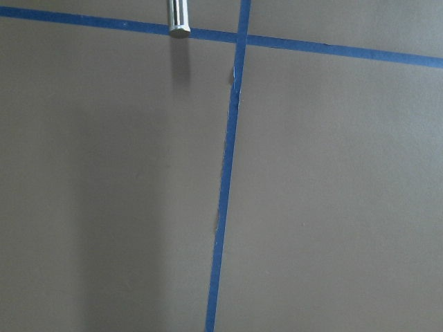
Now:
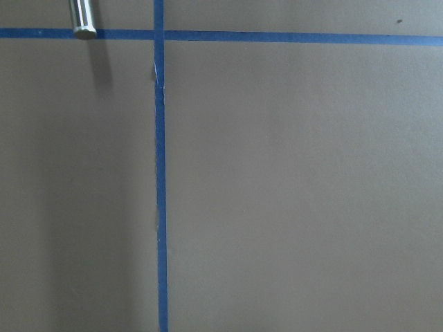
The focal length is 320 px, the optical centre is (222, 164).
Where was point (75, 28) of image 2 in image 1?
[172, 27]
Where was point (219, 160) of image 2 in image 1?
[285, 170]
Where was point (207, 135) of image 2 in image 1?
[276, 145]
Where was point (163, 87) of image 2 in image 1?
[239, 91]
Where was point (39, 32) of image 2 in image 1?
[124, 24]
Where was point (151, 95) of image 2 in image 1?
[227, 99]
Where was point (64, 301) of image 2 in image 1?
[116, 292]
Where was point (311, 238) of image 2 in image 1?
[367, 259]
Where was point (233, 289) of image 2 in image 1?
[283, 300]
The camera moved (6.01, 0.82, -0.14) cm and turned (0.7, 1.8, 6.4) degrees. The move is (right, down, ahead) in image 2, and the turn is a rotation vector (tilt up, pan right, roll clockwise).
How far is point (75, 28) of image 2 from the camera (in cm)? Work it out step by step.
In image 1: (172, 27)
Lens distortion: small
With the camera's turn undone = (172, 27) rotated by (-0.7, -1.8, -6.4) degrees = (147, 38)
Parallax in x = 147 - 75 = 72 px
Pixels from centre = 147 - 222 = -75 px
Depth = (focal length × move right - pixels from centre × move ahead) / parallax = (320 × 6.01 - (-75) × (-0.14)) / 72 = (1923.2 - 10.5) / 72 = 1912.7 / 72 = 26.6 cm
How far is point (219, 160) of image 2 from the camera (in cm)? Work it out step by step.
In image 1: (285, 170)
Lens distortion: small
With the camera's turn undone = (285, 170) rotated by (-0.7, -1.8, -6.4) degrees = (275, 167)
Parallax in x = 275 - 219 = 56 px
Pixels from centre = 275 - 222 = 53 px
Depth = (focal length × move right - pixels from centre × move ahead) / parallax = (320 × 6.01 - 53 × (-0.14)) / 56 = (1923.2 - (-7.42)) / 56 = 1930.62 / 56 = 34.5 cm
